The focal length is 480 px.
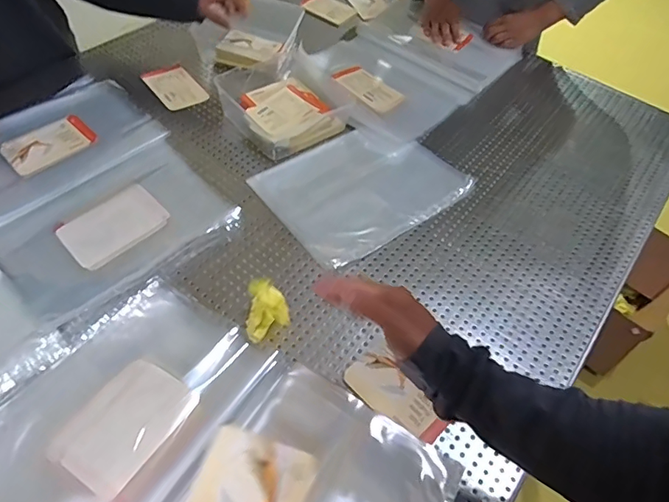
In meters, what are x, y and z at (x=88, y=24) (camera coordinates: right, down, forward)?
(-0.480, -0.443, 0.919)

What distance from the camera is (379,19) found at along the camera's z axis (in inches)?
43.95

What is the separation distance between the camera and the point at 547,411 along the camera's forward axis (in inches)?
15.67

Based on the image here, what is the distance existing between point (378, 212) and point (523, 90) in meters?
0.51

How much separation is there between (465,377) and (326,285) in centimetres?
15.4

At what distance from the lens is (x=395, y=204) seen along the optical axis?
783 mm

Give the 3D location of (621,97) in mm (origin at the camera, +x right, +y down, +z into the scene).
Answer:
(604, -324, 1012)

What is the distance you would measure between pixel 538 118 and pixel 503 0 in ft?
1.19

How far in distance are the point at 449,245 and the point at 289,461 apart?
0.47 m

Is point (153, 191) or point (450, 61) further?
point (450, 61)

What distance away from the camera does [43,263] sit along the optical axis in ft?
2.17

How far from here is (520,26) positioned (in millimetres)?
1152

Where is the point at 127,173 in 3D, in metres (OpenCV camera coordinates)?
(-0.337, -0.126, 0.770)

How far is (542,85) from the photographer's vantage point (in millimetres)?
1041

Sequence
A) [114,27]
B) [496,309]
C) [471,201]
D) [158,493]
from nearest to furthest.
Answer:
[158,493] → [496,309] → [471,201] → [114,27]

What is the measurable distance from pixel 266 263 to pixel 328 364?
0.18 metres

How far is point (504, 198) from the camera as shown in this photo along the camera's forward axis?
33.08 inches

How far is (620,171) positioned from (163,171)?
823 mm

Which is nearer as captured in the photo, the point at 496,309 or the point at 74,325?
the point at 74,325

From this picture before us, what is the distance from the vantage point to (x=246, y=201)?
76.2cm

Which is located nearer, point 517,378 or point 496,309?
point 517,378

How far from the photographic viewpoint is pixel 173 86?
914 millimetres

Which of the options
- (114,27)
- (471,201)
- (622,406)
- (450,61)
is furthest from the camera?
(450,61)
